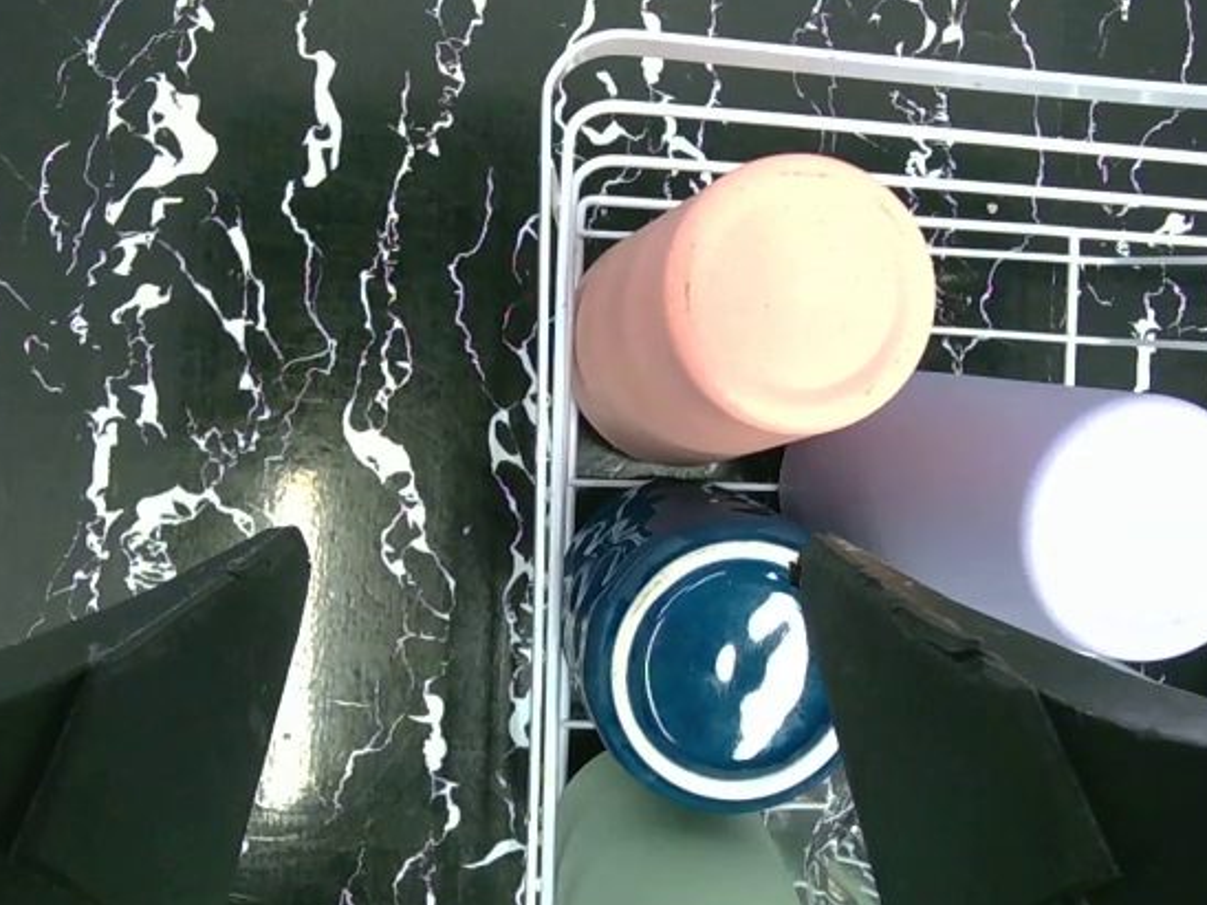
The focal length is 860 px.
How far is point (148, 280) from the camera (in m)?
0.315
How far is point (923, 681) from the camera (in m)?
0.100
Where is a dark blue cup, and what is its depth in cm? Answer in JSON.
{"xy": [699, 681], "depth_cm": 22.6}
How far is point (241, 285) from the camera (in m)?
0.319
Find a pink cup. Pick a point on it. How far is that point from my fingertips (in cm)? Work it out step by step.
Where the fingertips would meet: at (555, 553), depth ≈ 14.9 cm
Pink cup: at (756, 322), depth ≈ 18.1 cm
Ahead = object depth − fingertip depth = 18.1 − 14.9 = 3.2 cm
Right of the fingertips ≈ 4.2 cm
Down from the fingertips ≈ -4.5 cm
Straight-line distance = √(ahead² + right² + down²) = √(3.2² + 4.2² + (-4.5)²) = 6.9 cm
